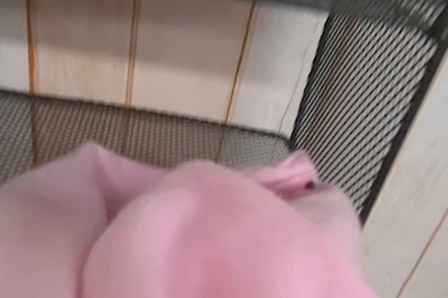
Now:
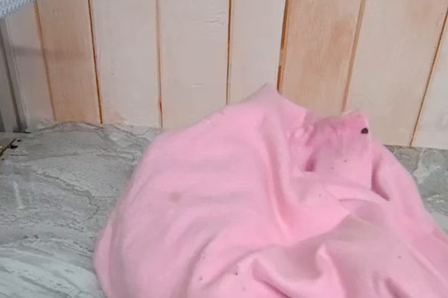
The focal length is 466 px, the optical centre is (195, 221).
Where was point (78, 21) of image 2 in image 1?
out of view
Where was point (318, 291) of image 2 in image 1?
out of view
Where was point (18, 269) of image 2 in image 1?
out of view
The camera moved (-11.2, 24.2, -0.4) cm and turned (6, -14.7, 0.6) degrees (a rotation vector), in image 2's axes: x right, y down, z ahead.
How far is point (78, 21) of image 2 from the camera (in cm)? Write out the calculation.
Same point in image 1: out of view, so can't triangulate
Depth: about 46.1 cm
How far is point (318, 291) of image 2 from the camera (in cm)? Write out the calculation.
Same point in image 1: out of view, so can't triangulate
Depth: about 20.1 cm
